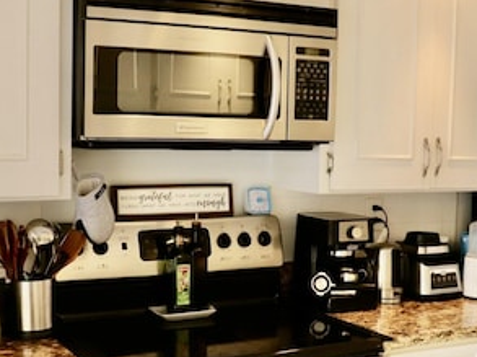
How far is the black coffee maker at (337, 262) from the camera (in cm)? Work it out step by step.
Opposite edges: (337, 213), (337, 311)
Physical size: about 34.0 cm
Apparent size = 311 - 213 = 98 px
Focal length: about 860 px
Depth = focal length * physical size / apparent size = 860 * 34.0 / 98 = 298.4 cm
